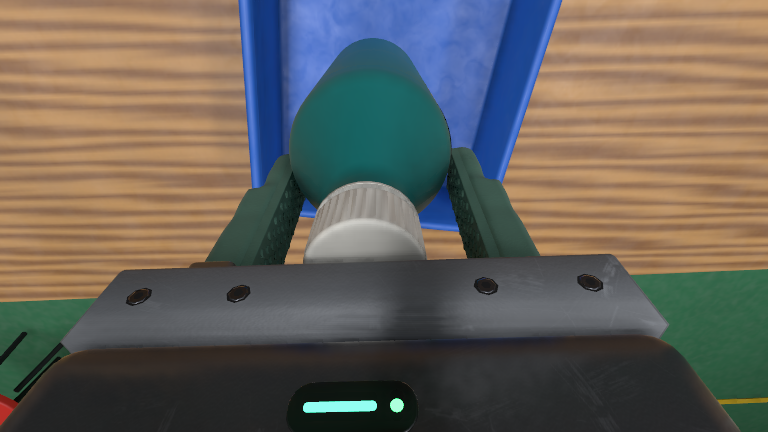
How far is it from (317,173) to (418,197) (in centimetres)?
3.5

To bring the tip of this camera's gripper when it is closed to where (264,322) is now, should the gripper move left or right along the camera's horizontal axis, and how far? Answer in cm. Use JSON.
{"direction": "left", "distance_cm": 1.9}

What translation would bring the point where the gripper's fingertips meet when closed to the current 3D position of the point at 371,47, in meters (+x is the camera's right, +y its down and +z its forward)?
(-0.003, -0.073, 0.035)

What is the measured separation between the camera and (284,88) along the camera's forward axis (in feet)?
1.812

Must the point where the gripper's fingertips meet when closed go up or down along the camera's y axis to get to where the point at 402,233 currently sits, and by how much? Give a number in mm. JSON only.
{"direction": "down", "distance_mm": 25}

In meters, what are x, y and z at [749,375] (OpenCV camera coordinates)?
(2.339, 1.021, 2.268)

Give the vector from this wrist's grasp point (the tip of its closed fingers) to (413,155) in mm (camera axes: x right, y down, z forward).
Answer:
(14, 1, -45)

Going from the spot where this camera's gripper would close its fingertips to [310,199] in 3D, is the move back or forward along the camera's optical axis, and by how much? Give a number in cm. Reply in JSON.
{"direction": "back", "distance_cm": 2.5}

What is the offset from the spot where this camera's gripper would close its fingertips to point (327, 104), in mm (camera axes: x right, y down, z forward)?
(-16, -18, -38)

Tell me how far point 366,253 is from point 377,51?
0.137 m

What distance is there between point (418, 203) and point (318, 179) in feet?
0.115

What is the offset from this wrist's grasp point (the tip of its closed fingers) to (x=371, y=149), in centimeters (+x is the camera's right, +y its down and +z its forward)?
(0.0, 0.0, -5.2)

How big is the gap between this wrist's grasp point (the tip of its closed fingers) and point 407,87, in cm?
4.4

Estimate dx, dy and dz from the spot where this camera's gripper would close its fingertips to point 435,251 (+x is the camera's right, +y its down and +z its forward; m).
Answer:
(0.110, 0.094, 0.569)

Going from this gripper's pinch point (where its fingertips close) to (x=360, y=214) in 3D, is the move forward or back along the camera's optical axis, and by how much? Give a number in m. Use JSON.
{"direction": "back", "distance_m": 0.083}

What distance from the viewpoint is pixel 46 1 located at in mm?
494

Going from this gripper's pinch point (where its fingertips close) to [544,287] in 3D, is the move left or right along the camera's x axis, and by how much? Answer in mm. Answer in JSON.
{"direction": "right", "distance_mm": 36}

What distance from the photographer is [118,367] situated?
5.9 cm

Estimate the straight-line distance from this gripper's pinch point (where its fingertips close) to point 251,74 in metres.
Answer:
0.332

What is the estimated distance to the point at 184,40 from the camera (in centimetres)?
52.2
